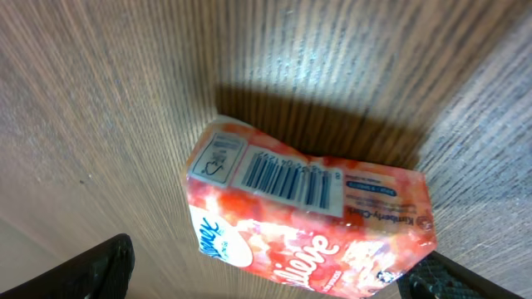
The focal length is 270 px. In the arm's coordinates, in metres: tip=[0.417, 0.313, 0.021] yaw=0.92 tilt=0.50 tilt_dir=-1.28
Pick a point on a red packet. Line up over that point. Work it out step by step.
Red packet: pixel (318, 221)
Going straight down, the gripper lands at: (262, 247)
Offset right in the picture ≈ 0.015 m
Offset up in the picture ≈ 0.028 m
Picture right, in the arm's axes = (cos(yaw), sin(yaw)) = (cos(0.92), sin(0.92)) = (0.606, 0.796)
Picture up, in the arm's axes = (-sin(yaw), cos(yaw)) = (-0.796, 0.606)
Move = offset right × picture right + offset up × picture up = 0.015 × (0.606, 0.796) + 0.028 × (-0.796, 0.606) = (-0.013, 0.029) m
Target = tip + move = (0.417, 0.313) + (-0.013, 0.029) = (0.404, 0.342) m
Distance to move = √((-0.013)² + 0.029²) = 0.032 m
Lined up before the move (within 0.02 m)? 0.032 ≥ 0.02, so no
